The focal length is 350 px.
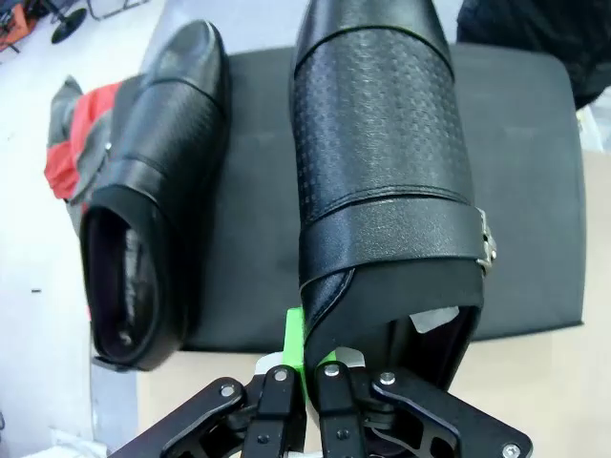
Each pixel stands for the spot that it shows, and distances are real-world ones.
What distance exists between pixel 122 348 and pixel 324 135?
0.668 ft

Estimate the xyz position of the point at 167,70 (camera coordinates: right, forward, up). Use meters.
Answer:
(-0.110, 0.235, 0.128)

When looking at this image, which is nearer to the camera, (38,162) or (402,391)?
(402,391)

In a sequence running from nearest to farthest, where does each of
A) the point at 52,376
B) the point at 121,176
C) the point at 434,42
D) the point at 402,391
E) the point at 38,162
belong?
the point at 402,391, the point at 434,42, the point at 121,176, the point at 52,376, the point at 38,162

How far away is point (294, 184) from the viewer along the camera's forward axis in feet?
0.890

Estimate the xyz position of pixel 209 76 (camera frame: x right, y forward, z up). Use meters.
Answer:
(-0.075, 0.238, 0.120)

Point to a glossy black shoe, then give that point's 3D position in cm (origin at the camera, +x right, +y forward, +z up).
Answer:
[382, 172], at (2.4, 10.9, 2.0)

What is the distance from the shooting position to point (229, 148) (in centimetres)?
27.6

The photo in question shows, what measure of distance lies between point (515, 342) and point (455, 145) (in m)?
0.291

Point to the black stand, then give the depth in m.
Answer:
[534, 191], 0.252 m

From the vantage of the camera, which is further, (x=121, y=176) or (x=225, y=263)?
(x=225, y=263)

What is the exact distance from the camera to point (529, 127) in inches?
9.82

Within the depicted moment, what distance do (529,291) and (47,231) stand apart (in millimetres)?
1926

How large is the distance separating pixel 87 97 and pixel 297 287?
0.608 meters

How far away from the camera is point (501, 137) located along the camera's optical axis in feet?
0.832

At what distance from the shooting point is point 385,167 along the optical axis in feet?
0.359

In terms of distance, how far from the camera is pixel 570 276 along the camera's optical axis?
250 millimetres

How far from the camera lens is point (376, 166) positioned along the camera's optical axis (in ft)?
0.362

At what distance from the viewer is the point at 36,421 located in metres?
1.218
